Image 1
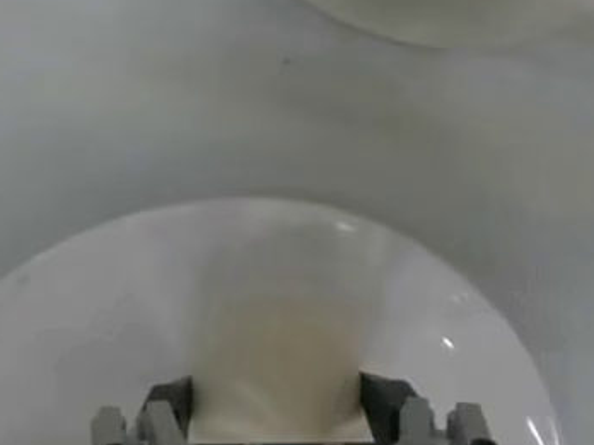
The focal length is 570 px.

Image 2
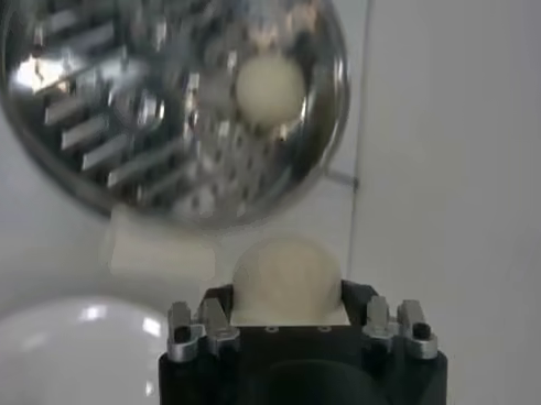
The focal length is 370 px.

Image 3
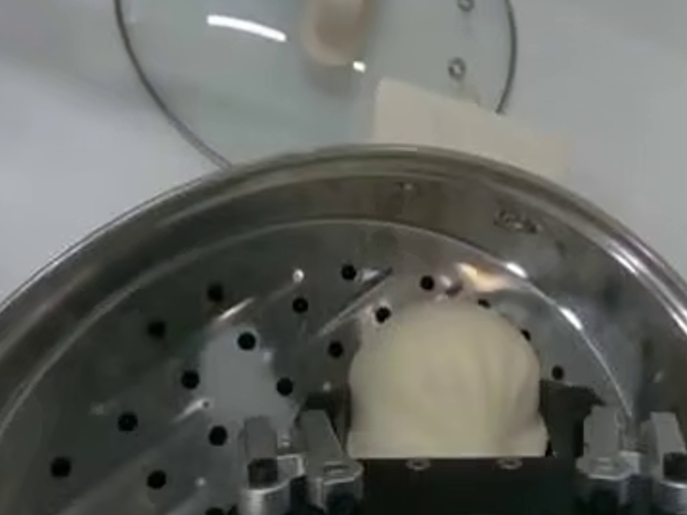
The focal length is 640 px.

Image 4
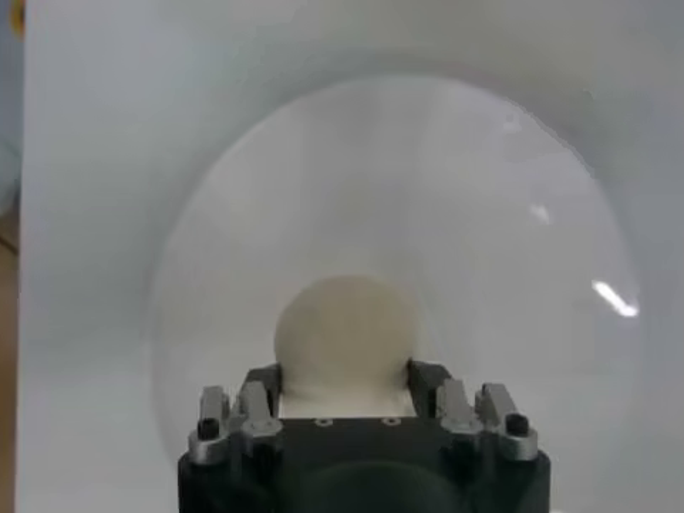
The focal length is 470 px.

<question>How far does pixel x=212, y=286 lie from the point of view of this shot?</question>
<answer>about 268 millimetres</answer>
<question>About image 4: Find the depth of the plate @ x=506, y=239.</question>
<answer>about 314 millimetres</answer>
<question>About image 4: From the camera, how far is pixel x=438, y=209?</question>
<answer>about 302 millimetres</answer>
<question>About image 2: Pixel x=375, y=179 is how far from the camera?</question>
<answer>about 575 millimetres</answer>
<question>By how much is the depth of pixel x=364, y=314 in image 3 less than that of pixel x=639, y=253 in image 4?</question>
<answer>87 millimetres</answer>
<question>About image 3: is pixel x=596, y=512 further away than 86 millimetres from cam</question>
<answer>yes</answer>
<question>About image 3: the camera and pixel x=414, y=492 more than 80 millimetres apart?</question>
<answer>yes</answer>
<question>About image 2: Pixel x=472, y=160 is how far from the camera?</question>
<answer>about 439 millimetres</answer>
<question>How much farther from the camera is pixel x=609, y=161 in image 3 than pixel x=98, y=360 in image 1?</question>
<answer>252 millimetres</answer>
